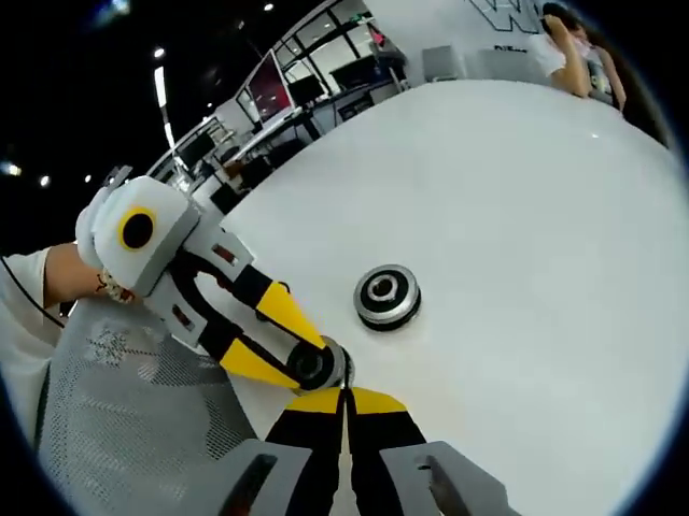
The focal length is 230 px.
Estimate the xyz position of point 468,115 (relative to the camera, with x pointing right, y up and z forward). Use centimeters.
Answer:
(23.0, 30.4, 30.4)

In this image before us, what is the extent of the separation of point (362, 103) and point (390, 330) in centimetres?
228.7

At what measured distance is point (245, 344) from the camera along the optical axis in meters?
0.12

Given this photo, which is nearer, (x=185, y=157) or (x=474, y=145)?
(x=474, y=145)

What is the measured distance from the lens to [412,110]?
0.44m

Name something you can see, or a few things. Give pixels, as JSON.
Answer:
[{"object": "black rubber ring", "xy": [320, 367]}]

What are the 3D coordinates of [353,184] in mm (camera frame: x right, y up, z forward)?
(9, 122, 287)

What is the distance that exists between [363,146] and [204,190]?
148.45 inches

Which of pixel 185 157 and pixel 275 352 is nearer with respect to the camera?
pixel 275 352

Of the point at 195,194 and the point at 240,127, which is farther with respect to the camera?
the point at 240,127

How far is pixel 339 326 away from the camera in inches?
6.34

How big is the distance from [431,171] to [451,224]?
99 millimetres

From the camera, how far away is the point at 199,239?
0.14 metres

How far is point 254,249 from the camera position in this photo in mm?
299

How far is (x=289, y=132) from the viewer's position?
2.07 meters

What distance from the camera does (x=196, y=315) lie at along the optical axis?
0.407 ft

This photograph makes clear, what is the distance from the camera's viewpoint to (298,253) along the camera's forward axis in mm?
242

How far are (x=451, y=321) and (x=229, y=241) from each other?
153 mm
